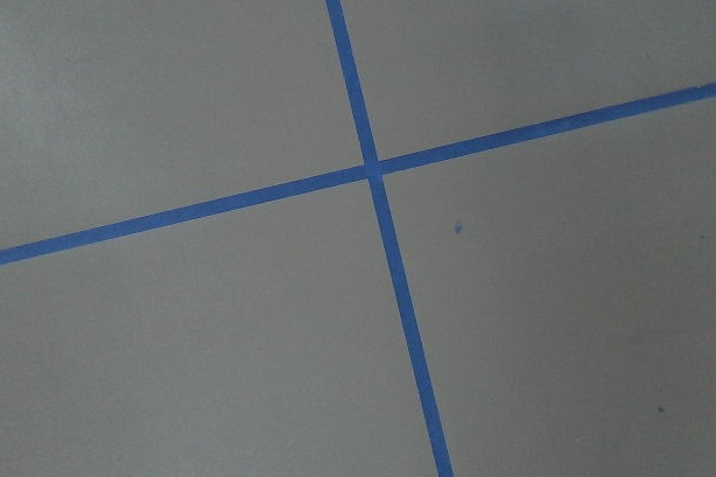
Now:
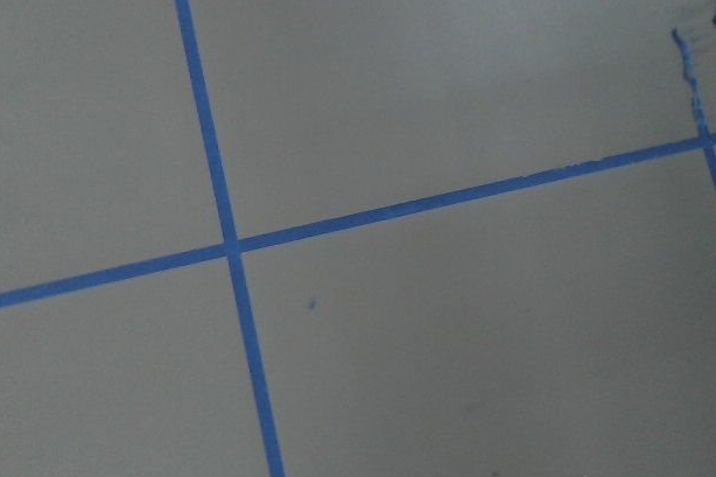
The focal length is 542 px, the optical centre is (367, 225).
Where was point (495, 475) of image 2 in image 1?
[659, 414]
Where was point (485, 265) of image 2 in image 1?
[652, 187]
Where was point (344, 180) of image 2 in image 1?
[492, 94]
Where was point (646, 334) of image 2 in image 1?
out of view
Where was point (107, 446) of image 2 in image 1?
[257, 367]
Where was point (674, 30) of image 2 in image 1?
out of view
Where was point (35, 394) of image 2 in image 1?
[186, 315]
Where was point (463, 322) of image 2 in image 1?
[626, 250]
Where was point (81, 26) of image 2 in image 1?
out of view
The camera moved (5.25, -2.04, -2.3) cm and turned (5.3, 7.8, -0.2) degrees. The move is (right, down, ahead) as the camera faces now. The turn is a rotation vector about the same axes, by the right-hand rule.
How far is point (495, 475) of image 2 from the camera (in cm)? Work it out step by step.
Same point in image 1: (659, 414)
Lens distortion: small
Without the rotation = (659, 414) rotated by (-5.3, -7.8, 0.2) degrees = (578, 459)
Disparity in x = 578 − 495 = 83 px
Pixels from centre = 578 − 367 = 211 px
Depth = (focal length × move right − pixels from centre × move ahead) ÷ disparity = (542 × 5.25 − 211 × (-2.3)) ÷ 83 = (2845.5 − (-485.3)) ÷ 83 = 3330.8 ÷ 83 = 40.1 cm
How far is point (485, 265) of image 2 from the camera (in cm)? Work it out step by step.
Same point in image 1: (652, 187)
Lens distortion: small
Without the rotation = (652, 187) rotated by (-5.3, -7.8, 0.2) degrees = (563, 239)
Disparity in x = 563 − 485 = 78 px
Pixels from centre = 563 − 367 = 196 px
Depth = (focal length × move right − pixels from centre × move ahead) ÷ disparity = (542 × 5.25 − 196 × (-2.3)) ÷ 78 = (2845.5 − (-450.8)) ÷ 78 = 3296.3 ÷ 78 = 42.3 cm
